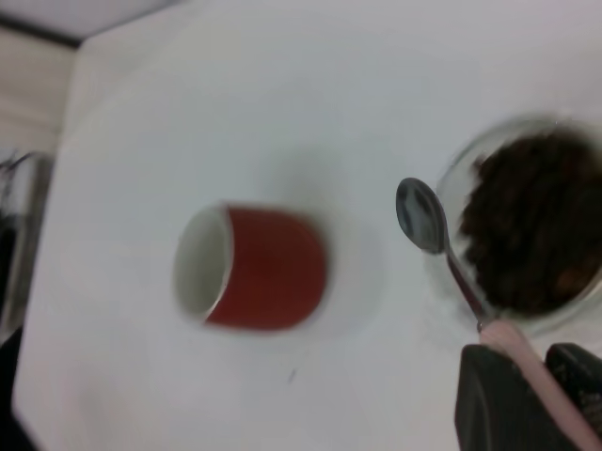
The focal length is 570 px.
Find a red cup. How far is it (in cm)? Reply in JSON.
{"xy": [249, 268], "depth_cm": 37.8}
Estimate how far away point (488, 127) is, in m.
0.341
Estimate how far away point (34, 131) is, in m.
0.998
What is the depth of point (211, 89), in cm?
60.7
